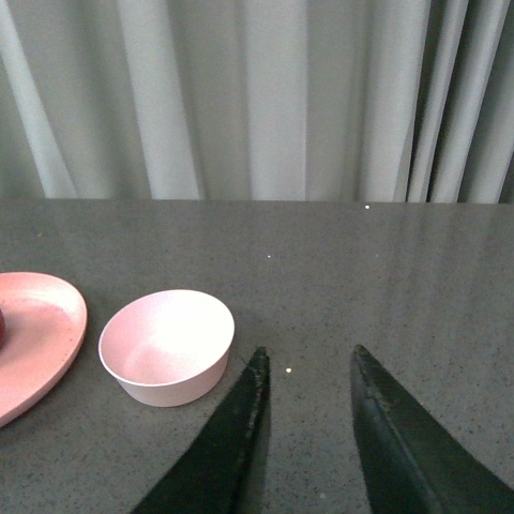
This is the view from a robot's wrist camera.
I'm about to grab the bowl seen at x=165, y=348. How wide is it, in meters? about 0.121 m
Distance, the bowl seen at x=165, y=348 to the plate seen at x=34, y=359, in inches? about 5.0 in
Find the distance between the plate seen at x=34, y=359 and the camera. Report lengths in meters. about 0.414 m
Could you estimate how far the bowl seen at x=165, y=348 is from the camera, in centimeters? about 42.7 cm
